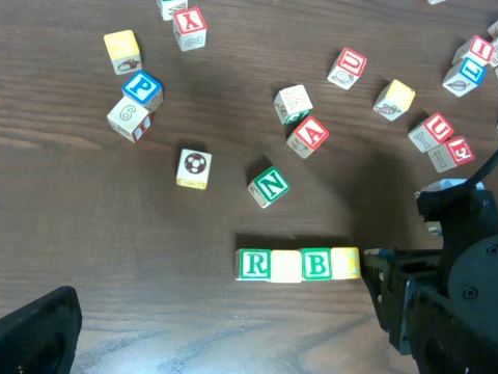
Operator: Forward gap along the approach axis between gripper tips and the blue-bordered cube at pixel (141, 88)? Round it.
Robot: Measured along the approach axis, the fingertips are short of the blue-bordered cube at pixel (141, 88) by 28 centimeters.
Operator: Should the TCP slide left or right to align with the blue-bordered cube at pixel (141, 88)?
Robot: Relative to the end effector, the blue-bordered cube at pixel (141, 88) falls on the left.
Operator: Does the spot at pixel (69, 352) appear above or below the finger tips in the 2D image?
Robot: In the 2D image, the spot at pixel (69, 352) is below the finger tips.
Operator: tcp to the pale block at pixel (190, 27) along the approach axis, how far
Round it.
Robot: The gripper's remaining advance to be level with the pale block at pixel (190, 27) is 33 centimeters.
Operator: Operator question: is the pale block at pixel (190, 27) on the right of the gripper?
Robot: no
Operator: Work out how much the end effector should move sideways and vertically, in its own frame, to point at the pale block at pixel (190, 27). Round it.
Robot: To line the gripper up with the pale block at pixel (190, 27) in its own frame, it should move 5 centimeters to the left and 7 centimeters up.
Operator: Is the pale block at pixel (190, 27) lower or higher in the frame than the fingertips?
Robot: The pale block at pixel (190, 27) is higher in the frame.
